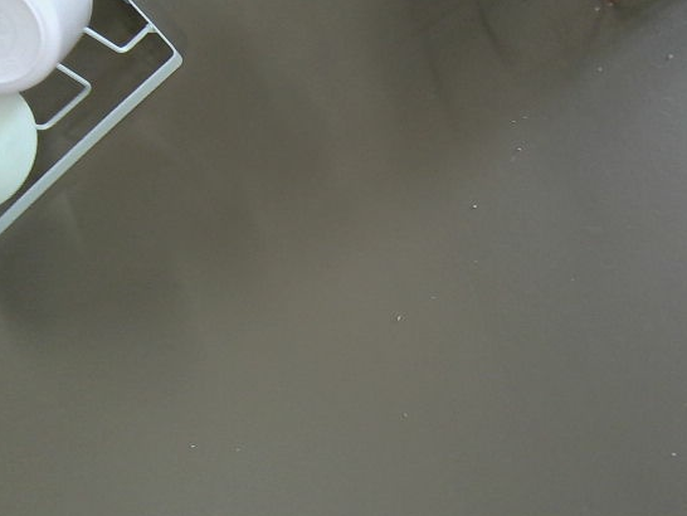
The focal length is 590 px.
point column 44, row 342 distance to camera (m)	0.389
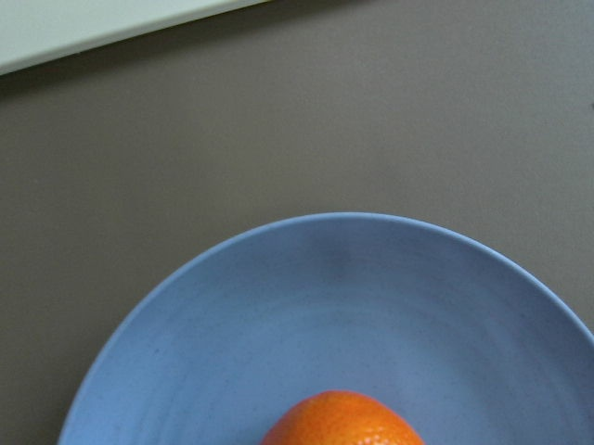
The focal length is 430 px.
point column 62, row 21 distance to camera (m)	0.220
